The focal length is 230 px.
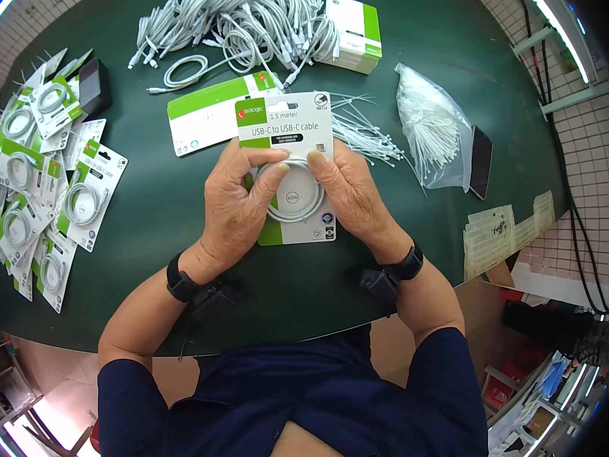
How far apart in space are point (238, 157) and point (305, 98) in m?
0.094

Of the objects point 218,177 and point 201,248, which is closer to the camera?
point 218,177

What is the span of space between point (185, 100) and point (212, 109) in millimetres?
58

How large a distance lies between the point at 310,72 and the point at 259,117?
22.0 cm

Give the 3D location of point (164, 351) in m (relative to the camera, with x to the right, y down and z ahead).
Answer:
(-0.221, 0.202, 0.289)

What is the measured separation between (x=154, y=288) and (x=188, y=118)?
261 mm

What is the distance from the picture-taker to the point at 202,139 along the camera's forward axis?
31.0 centimetres

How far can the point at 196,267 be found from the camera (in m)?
0.237

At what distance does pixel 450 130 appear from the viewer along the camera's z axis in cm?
37.3

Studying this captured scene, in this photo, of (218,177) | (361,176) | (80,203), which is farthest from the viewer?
(80,203)

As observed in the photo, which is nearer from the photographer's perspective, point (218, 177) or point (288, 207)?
point (218, 177)

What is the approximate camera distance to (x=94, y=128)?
263mm

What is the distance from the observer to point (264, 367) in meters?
0.270

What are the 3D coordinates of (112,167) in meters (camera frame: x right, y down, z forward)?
(-0.319, -0.102, 0.283)

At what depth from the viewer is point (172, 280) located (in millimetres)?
237

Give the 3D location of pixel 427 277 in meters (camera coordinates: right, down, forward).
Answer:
(0.177, 0.070, 0.296)

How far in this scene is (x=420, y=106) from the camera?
35.2cm

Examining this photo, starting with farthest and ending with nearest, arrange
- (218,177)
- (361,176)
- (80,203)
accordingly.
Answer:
(80,203), (361,176), (218,177)

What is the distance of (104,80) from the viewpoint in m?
0.266

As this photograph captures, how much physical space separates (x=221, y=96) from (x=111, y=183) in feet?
0.773

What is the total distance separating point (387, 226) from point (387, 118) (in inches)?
8.99

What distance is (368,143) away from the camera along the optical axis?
351 millimetres

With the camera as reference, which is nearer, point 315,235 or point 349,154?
point 349,154
